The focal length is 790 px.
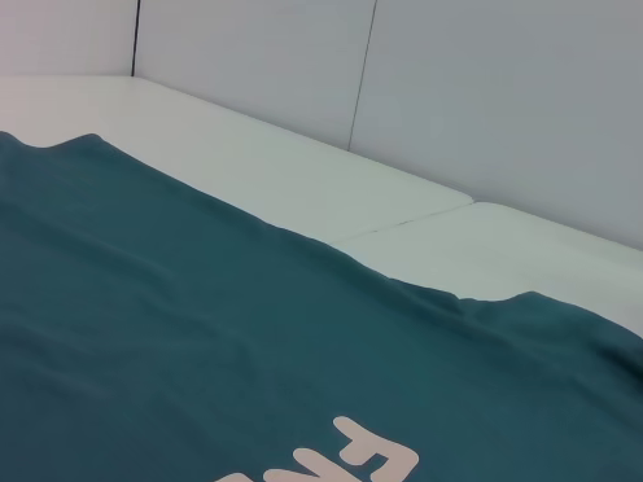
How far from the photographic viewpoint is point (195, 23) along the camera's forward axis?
107.9 centimetres

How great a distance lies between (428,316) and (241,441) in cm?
18.5

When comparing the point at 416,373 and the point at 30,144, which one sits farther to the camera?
the point at 30,144

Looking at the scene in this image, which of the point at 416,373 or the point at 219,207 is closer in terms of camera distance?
the point at 416,373

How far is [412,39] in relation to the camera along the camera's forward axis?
89.3 centimetres

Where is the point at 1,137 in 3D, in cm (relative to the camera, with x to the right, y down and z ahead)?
(-28.4, -9.2, 71.3)

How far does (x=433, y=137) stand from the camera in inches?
35.49

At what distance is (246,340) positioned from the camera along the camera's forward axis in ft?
1.449

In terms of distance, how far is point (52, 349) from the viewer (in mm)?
402

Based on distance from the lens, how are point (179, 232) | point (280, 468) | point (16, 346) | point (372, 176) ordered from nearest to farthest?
1. point (280, 468)
2. point (16, 346)
3. point (179, 232)
4. point (372, 176)

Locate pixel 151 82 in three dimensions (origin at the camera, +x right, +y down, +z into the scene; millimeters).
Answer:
(-246, -230, 1145)

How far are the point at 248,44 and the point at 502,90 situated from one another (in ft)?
1.178

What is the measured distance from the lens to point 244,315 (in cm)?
47.1

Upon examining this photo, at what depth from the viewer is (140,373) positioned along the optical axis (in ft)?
1.286

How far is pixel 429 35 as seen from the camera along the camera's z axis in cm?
88.0

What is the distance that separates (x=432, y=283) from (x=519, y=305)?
0.066m

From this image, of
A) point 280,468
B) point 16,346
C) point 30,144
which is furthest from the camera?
point 30,144

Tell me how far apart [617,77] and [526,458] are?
0.517 meters

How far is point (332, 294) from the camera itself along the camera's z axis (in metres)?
0.518

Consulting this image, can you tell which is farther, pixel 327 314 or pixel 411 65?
pixel 411 65

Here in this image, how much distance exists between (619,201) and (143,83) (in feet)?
2.193

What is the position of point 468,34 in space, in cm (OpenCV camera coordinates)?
(16.0, -22.5, 85.2)

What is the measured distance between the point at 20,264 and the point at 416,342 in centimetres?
24.5
